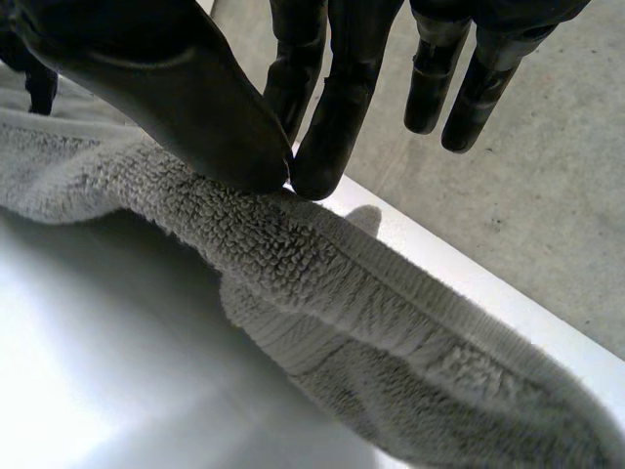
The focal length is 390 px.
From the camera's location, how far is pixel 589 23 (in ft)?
1.744

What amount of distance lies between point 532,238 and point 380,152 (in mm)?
298

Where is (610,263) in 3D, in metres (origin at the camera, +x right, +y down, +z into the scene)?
(0.438, 0.047, 0.553)

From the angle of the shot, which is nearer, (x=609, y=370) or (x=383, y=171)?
(x=609, y=370)

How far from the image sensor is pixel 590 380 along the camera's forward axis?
0.465m

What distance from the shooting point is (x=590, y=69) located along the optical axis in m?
0.537

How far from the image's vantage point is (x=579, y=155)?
21.90 inches

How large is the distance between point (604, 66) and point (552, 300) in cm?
34.5

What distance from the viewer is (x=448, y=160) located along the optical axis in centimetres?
66.0

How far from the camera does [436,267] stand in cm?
56.7

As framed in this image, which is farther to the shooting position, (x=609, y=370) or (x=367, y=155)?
(x=367, y=155)

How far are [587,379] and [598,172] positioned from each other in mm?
288

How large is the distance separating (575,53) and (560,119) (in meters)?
0.092

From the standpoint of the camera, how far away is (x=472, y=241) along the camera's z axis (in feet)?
2.150

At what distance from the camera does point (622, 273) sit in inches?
21.51

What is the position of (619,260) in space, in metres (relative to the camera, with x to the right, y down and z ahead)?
(0.446, 0.042, 0.547)

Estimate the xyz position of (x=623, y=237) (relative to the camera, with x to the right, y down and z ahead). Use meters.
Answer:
(0.446, 0.009, 0.540)

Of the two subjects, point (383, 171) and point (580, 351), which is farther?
point (383, 171)

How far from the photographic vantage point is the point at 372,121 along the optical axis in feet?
2.384

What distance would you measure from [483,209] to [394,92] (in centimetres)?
26.2

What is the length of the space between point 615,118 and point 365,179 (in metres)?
0.389
